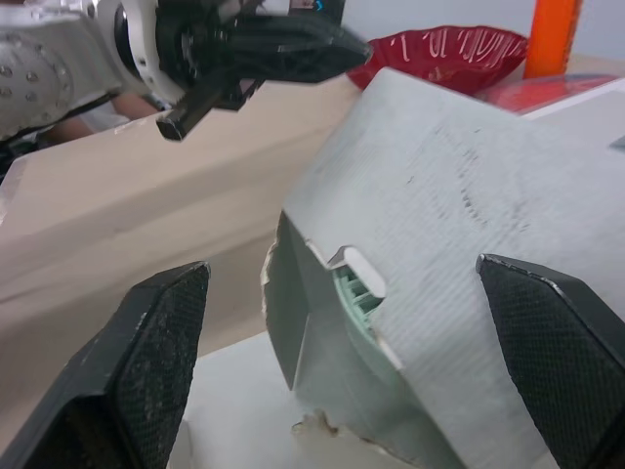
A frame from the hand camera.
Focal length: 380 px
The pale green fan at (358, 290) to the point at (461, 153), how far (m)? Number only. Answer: 0.052
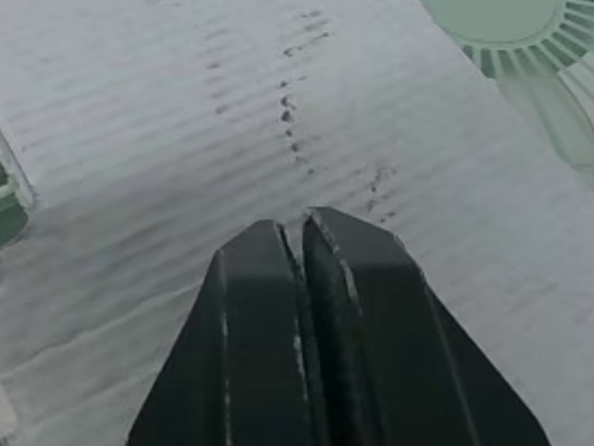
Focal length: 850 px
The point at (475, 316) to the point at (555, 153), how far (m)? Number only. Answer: 0.032
